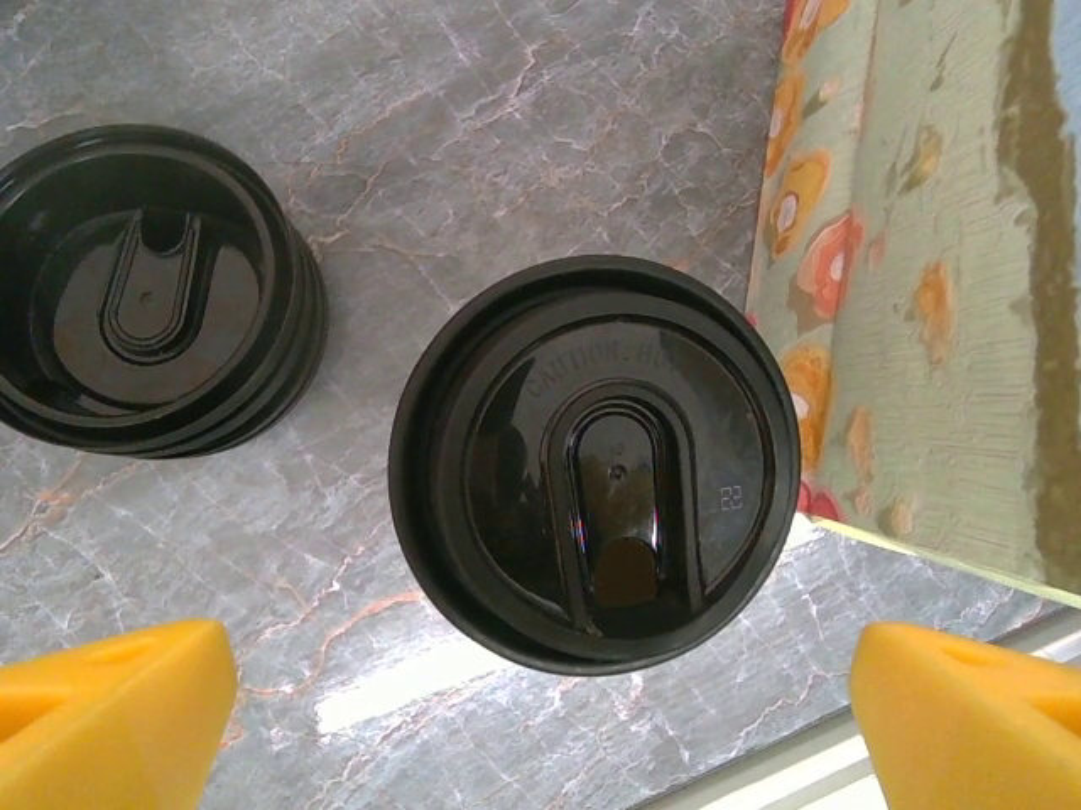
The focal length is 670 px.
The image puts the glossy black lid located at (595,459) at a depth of 131 mm.
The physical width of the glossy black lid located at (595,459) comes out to 83 mm.
